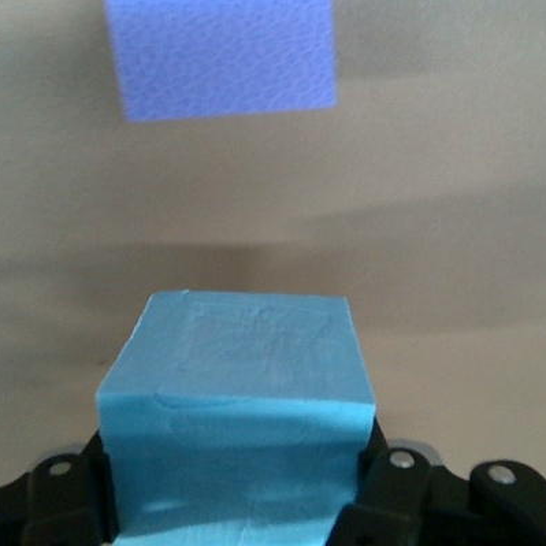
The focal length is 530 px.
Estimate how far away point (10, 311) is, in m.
0.250
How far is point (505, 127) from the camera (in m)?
0.211
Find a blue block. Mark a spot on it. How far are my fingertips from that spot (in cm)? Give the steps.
Where the fingertips would meet: pixel (245, 412), depth ≈ 16.4 cm
Blue block: pixel (236, 398), depth ≈ 11.9 cm
Ahead = object depth − fingertip depth = 11.9 − 16.4 = -4.5 cm
Right of the fingertips ≈ 0.1 cm
Down from the fingertips ≈ -1.9 cm
Distance = √(ahead² + right² + down²) = √((-4.5)² + 0.1² + (-1.9)²) = 4.9 cm
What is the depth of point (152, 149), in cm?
21.6
